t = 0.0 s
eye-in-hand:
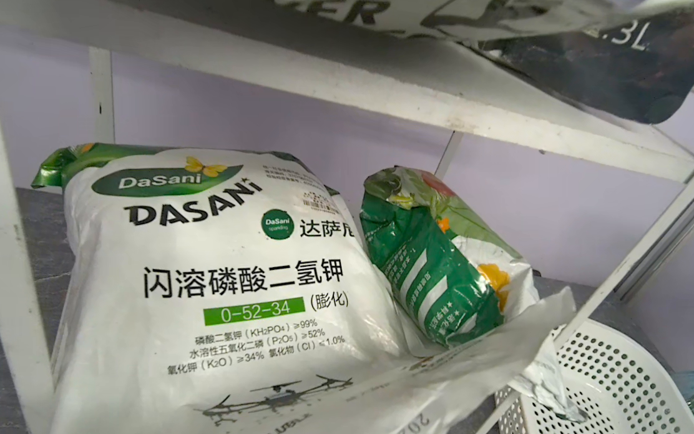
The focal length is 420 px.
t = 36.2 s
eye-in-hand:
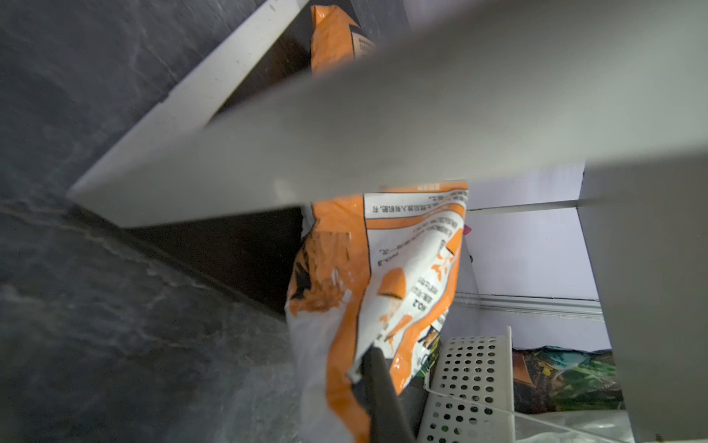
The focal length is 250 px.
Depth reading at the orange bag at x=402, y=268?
Depth: 8.2 centimetres.
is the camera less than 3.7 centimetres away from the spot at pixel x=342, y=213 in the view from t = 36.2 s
no
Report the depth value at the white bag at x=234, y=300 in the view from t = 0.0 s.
21.9 centimetres from the camera.
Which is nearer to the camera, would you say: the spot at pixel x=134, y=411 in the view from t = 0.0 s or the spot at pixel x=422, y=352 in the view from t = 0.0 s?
The spot at pixel x=134, y=411 in the view from t = 0.0 s sits closer.
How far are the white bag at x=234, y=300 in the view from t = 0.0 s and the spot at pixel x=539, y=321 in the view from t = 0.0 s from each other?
It's about 14.7 centimetres.
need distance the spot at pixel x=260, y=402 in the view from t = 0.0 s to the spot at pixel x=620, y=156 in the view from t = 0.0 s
Close to 19.4 centimetres.
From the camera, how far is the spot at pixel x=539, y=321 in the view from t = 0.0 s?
Roughly 16.3 centimetres from the viewpoint.
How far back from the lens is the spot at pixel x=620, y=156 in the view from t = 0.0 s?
I'd say 18.3 centimetres.
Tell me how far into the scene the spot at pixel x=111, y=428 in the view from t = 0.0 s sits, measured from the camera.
Estimated at 16.2 centimetres.
